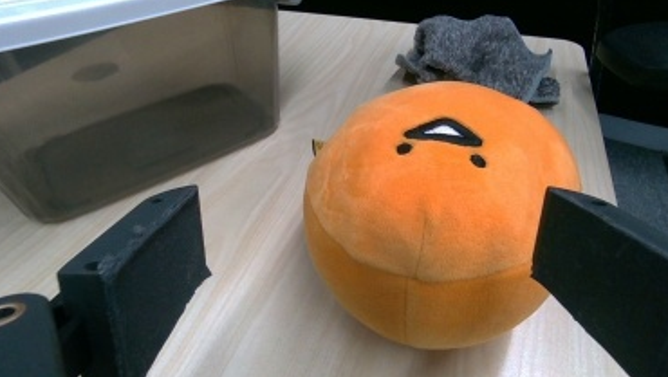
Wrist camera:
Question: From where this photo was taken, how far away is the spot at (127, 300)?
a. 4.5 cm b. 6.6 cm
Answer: b

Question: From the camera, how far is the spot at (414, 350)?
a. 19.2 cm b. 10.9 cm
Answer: a

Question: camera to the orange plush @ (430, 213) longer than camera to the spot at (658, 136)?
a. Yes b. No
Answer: b

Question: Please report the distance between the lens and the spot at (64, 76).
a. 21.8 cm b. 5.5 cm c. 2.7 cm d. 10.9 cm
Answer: a

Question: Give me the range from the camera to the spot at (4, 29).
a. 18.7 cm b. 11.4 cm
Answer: a

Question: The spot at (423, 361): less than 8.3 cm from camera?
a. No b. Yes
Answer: a

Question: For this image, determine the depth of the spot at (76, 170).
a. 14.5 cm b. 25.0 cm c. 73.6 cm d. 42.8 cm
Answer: b

